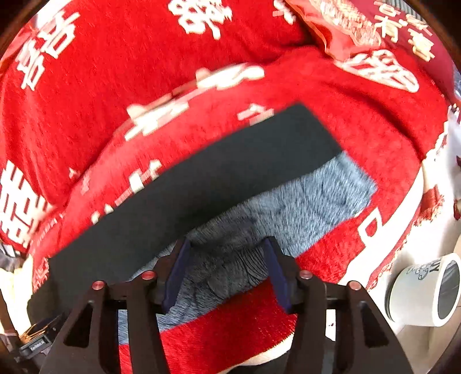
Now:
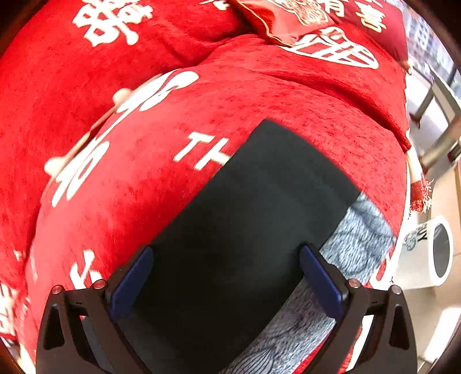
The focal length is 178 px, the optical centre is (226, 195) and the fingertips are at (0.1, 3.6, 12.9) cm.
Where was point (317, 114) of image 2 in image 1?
[341, 110]
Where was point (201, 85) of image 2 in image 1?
[265, 80]
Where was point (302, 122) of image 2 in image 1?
[326, 112]
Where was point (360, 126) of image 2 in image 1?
[375, 124]
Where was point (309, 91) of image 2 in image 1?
[343, 96]
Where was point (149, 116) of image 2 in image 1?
[222, 94]
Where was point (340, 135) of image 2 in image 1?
[354, 124]
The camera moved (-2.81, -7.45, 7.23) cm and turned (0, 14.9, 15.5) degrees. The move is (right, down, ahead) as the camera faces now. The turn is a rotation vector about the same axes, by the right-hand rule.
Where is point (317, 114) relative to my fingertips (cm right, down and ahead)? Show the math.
Same point in image 1: (341, 110)
Lens distortion: too large to triangulate
Depth: about 17.3 cm
Right of the camera: about 10.8 cm
Down from the camera: about -9.5 cm
From the fingertips = (right, down, depth) - fingertips = (10.8, -9.5, 17.3) - (0.1, 3.6, 12.9) = (10.7, -13.1, 4.4) cm
Between the fingers? no
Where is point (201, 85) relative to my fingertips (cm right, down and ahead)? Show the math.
Same point in image 1: (265, 80)
Lens distortion: too large to triangulate
Depth: about 23.8 cm
Right of the camera: about -3.9 cm
Down from the camera: about -17.2 cm
From the fingertips = (right, down, depth) - fingertips = (-3.9, -17.2, 23.8) - (0.1, 3.6, 12.9) = (-4.0, -20.8, 10.9) cm
Between the fingers? no
